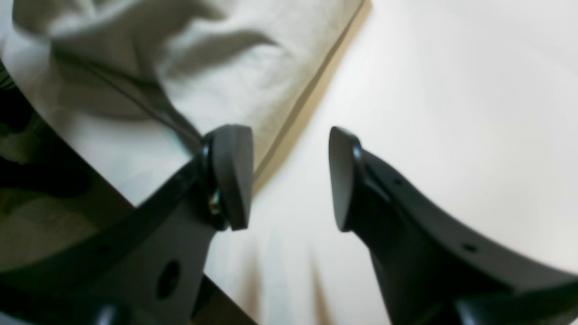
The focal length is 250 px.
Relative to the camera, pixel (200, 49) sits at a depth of 20.4 centimetres.
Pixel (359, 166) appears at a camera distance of 8.4 centimetres.
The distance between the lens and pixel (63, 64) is 20.4 centimetres.
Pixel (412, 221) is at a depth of 6.3 centimetres.
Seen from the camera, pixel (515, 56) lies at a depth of 21.2 centimetres.
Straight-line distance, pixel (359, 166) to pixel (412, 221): 2.6 centimetres.
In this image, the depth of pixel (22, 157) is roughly 99.1 centimetres.
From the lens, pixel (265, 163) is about 19.8 centimetres away.
